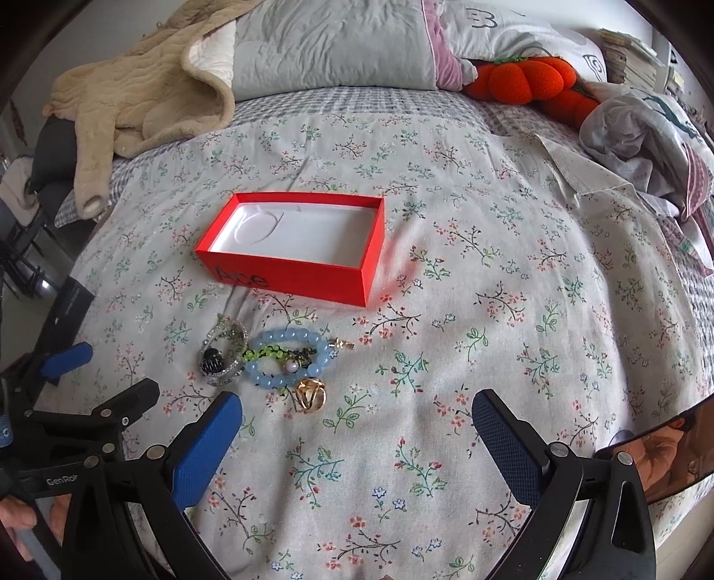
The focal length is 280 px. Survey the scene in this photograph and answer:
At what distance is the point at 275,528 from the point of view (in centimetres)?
15.6

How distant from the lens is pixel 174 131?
0.455 meters

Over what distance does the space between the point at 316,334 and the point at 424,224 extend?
0.578ft

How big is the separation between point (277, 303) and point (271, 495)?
176mm

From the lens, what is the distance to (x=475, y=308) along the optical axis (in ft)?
0.807

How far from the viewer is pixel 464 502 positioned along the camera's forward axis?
0.532 feet

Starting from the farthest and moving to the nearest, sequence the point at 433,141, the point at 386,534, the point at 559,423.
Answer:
the point at 433,141 → the point at 559,423 → the point at 386,534

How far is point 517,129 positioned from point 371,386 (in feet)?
1.948

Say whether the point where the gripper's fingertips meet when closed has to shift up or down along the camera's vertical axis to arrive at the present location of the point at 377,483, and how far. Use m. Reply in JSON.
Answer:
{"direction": "down", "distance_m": 0.088}

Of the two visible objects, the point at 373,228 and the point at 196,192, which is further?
the point at 196,192

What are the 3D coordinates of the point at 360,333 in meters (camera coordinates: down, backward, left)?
(0.017, -0.243, -0.002)

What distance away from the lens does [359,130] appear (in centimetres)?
39.9

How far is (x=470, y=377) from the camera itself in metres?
0.217

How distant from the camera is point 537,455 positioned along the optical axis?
0.199ft

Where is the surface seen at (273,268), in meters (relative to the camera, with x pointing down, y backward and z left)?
(-0.040, -0.232, 0.074)

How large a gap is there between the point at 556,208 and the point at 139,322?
60.6 cm

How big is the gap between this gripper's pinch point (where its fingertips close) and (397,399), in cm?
9.8

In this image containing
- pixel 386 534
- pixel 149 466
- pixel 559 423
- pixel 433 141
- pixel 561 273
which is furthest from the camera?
pixel 433 141

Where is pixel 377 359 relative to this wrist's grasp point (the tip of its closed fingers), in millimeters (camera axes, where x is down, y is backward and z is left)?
(1, -100, -15)

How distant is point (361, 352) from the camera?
0.769 feet

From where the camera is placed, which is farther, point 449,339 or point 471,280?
point 471,280

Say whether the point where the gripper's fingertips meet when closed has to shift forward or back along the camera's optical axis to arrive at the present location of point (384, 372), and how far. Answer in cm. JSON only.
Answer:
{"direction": "forward", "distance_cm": 9.3}

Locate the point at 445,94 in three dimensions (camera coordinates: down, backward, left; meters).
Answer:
(-0.583, -0.531, -0.230)

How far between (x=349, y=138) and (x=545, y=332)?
0.415m

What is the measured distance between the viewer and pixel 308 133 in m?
0.411

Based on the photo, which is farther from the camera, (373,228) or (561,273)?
(561,273)

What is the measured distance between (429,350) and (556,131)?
2.056ft
